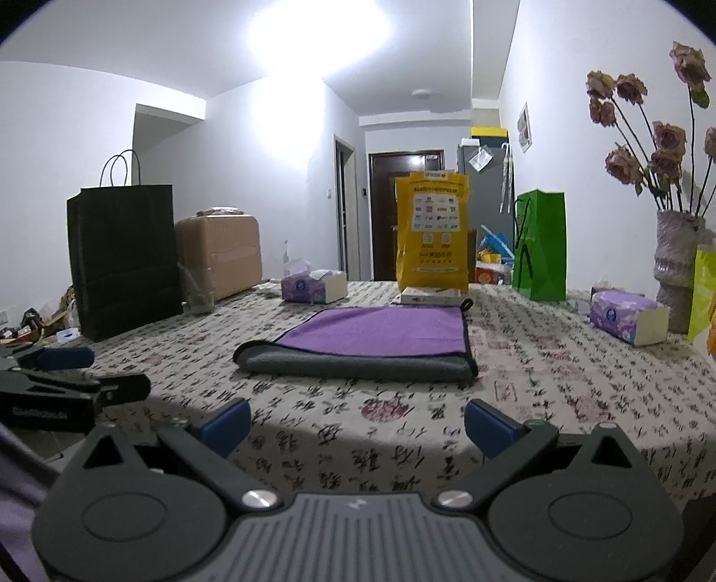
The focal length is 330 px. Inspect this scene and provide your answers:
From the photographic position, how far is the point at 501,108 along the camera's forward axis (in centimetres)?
290.0

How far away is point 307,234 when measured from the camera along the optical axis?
311.3cm

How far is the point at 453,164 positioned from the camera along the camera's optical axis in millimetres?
4394

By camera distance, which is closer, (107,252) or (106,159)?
(107,252)

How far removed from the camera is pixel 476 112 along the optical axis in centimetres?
319.5

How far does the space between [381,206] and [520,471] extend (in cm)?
514.4

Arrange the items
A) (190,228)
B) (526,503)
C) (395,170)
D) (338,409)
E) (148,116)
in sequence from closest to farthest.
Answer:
(526,503) < (338,409) < (190,228) < (148,116) < (395,170)

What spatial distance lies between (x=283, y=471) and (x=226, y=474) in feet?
0.838

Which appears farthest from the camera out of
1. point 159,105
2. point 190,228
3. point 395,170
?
point 395,170

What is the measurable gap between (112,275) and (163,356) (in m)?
0.271

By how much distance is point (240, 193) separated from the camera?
10.382 ft

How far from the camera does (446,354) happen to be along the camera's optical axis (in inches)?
15.10

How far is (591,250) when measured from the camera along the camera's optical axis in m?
1.135

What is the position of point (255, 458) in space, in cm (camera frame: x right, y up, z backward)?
(-10.2, -13.1, -29.4)

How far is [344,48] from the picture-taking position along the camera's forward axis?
2.344 meters

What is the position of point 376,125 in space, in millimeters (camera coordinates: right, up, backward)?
(246, 2965, -4370)

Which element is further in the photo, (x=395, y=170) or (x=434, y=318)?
(x=395, y=170)

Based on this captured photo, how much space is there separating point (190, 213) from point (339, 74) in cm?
233.8

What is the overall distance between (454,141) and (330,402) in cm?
501.1

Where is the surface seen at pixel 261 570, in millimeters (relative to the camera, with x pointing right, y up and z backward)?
(-15, -37, -38)

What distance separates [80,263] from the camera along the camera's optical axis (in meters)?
0.492

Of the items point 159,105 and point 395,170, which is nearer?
point 159,105

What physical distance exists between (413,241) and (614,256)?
79.8 cm
